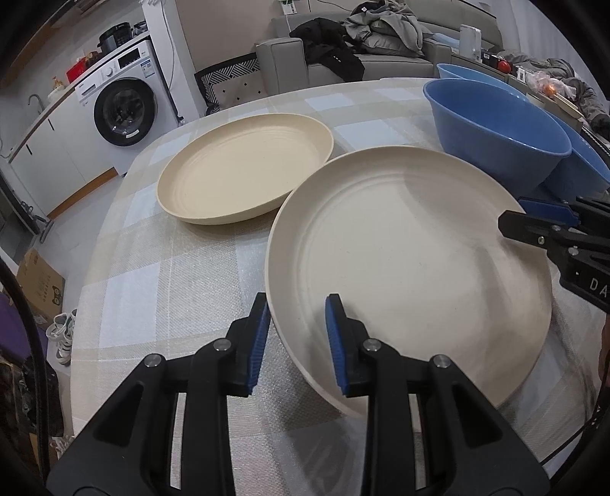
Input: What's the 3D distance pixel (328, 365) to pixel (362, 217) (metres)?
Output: 0.125
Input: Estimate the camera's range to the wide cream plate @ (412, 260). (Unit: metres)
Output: 0.172
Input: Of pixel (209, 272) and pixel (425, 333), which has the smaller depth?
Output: pixel (425, 333)
